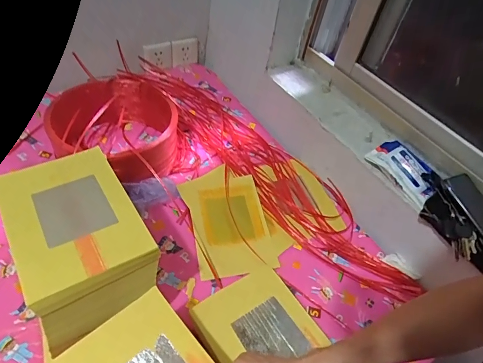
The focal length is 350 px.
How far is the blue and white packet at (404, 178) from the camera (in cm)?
70.4
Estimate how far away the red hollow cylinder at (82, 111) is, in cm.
78.0
